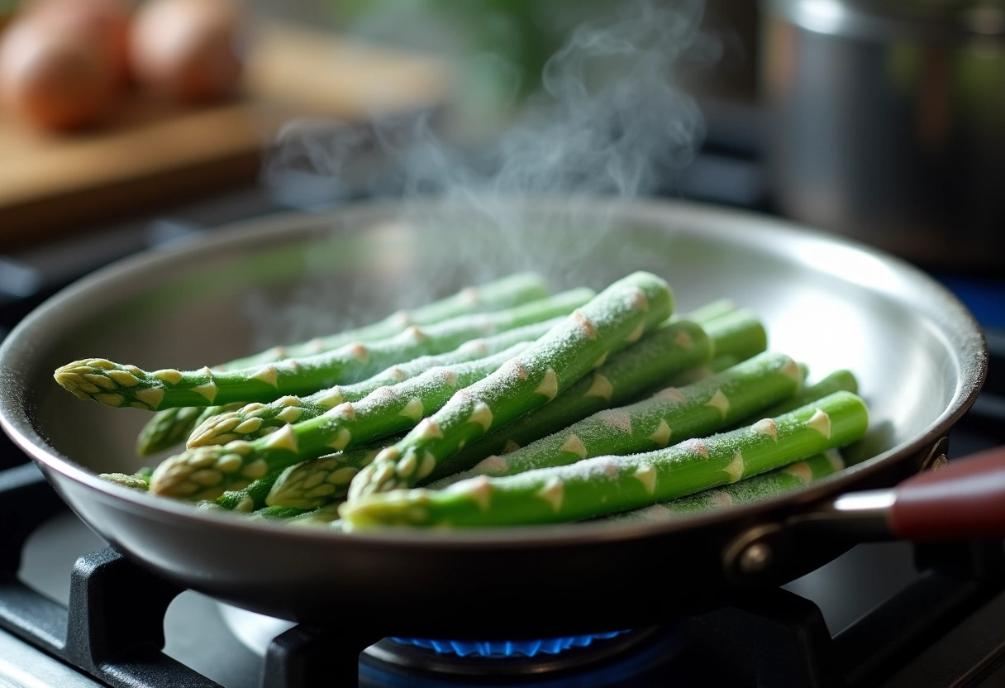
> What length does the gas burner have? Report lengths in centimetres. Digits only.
8.4
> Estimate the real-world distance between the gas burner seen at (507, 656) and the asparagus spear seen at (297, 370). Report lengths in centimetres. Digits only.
10.4
